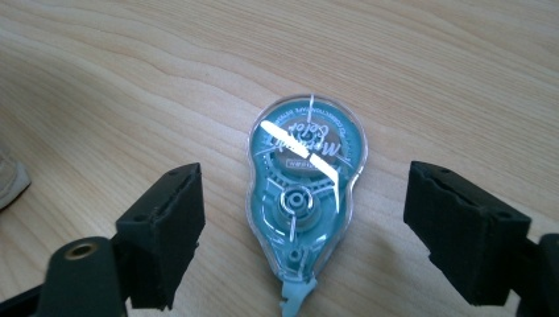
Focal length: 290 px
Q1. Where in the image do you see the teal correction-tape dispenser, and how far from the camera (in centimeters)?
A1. <303, 192>, 11.2 cm

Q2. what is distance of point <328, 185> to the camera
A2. 11.4 cm

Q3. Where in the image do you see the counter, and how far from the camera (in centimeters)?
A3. <132, 79>, 16.7 cm

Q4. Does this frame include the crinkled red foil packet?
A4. No

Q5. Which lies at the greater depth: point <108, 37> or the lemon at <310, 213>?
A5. Not found

